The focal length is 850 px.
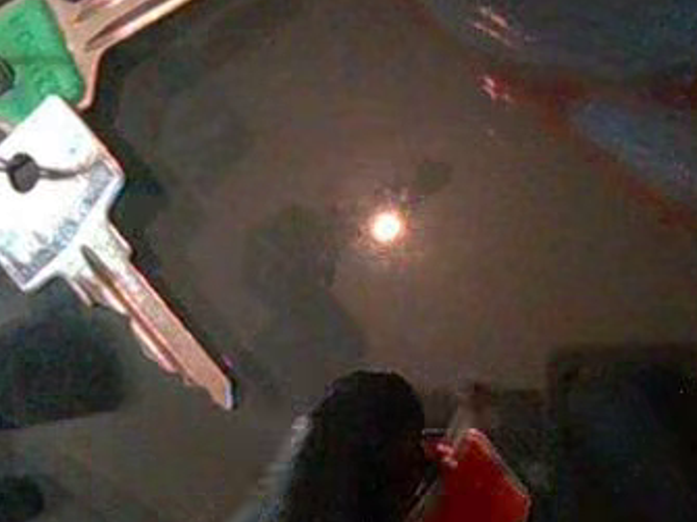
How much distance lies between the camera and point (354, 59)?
0.139 metres

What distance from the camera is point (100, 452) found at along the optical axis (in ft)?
0.471

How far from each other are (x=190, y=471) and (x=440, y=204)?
0.059m

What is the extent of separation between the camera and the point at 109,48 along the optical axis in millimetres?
150

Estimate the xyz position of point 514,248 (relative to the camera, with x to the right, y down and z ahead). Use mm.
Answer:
(25, -2, 126)

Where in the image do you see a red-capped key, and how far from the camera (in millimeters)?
(465, 504), 107 millimeters

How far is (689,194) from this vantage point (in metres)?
0.117

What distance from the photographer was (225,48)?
146mm

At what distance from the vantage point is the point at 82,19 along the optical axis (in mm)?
149

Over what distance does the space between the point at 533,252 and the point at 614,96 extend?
1.00 inches

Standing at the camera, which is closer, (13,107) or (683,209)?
(683,209)

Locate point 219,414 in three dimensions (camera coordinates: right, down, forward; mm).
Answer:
(-21, 25, 138)

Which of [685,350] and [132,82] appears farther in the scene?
[132,82]

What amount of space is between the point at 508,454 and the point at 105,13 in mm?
98

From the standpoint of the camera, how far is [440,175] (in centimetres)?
13.1

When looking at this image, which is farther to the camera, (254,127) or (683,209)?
(254,127)

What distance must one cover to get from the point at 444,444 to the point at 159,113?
0.244ft

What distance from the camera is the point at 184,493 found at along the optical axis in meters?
0.138
